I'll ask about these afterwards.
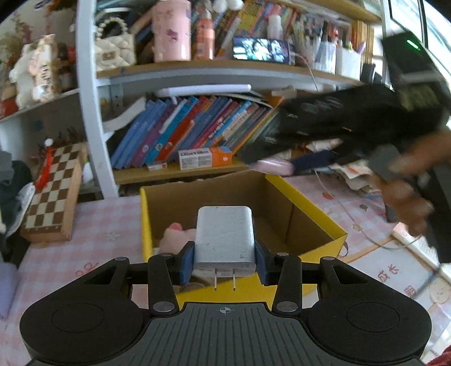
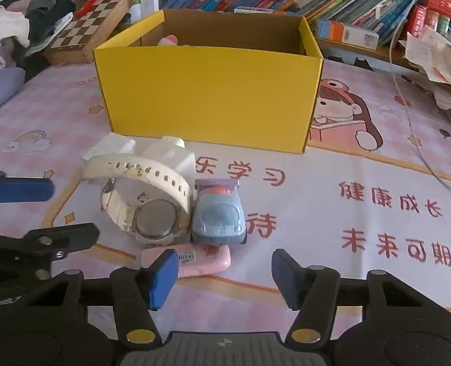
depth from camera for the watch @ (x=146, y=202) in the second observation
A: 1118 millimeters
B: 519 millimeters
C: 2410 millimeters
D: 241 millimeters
D
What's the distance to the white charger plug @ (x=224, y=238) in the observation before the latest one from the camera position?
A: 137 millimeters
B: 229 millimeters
A
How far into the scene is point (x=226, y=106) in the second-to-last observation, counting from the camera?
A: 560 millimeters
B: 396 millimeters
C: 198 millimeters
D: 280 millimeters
A
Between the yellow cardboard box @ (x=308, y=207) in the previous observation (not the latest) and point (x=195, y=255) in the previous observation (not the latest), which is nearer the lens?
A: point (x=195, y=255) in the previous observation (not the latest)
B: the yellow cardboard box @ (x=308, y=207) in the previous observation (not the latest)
A
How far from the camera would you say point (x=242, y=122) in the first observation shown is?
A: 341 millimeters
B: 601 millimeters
B
